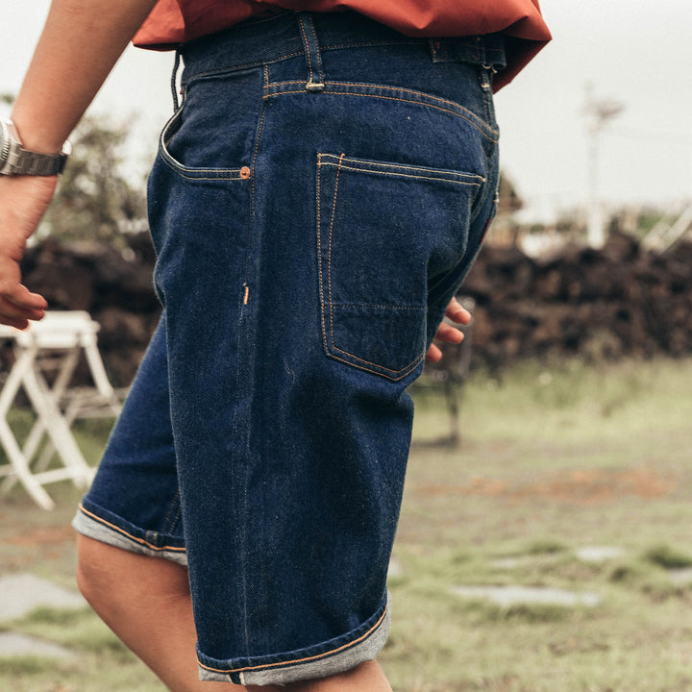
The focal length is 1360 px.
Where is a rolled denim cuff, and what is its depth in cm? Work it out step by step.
Location: (305, 657)
Opposite edges: (201, 679), (387, 634)
Span in pixels = √((387 - 201)² + (679 - 634)²) = 191 px
Actual span ≈ 15.2 cm
Depth = focal length × actual span / span in pixels = 1360 × 15.2 / 191 = 108.2 cm
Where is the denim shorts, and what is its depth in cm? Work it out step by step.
Location: (296, 325)
Opposite edges: (229, 680), (354, 17)
Span in pixels = √((354 - 229)² + (680 - 17)²) = 675 px
Actual span ≈ 53.6 cm
Depth = focal length × actual span / span in pixels = 1360 × 53.6 / 675 = 108.0 cm
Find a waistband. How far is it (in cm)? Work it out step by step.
Location: (321, 37)
Opposite edges: (180, 49), (503, 43)
Span in pixels = √((503 - 180)² + (49 - 43)²) = 323 px
Actual span ≈ 26.1 cm
Depth = focal length × actual span / span in pixels = 1360 × 26.1 / 323 = 109.9 cm
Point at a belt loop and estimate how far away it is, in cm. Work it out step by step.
Location: (311, 52)
Opposite edges: (305, 12), (317, 90)
Span in pixels = √((317 - 305)² + (90 - 12)²) = 79 px
Actual span ≈ 6.2 cm
Depth = focal length × actual span / span in pixels = 1360 × 6.2 / 79 = 106.7 cm
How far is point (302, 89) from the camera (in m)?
1.07
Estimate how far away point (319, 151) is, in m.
1.07
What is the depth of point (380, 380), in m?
1.09
